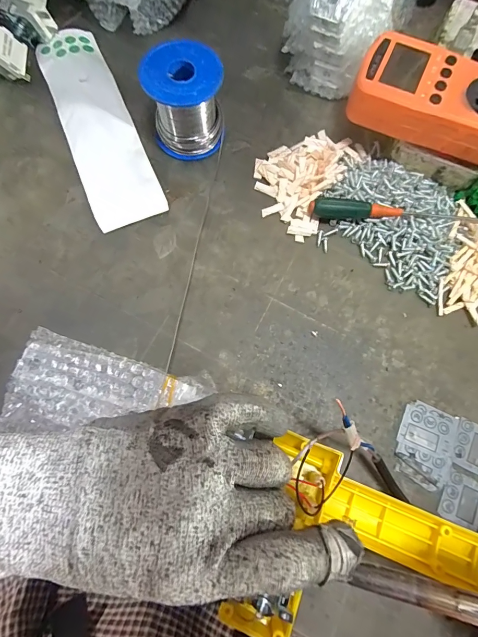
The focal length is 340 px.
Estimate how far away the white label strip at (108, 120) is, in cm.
31.1
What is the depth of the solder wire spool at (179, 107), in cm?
28.8
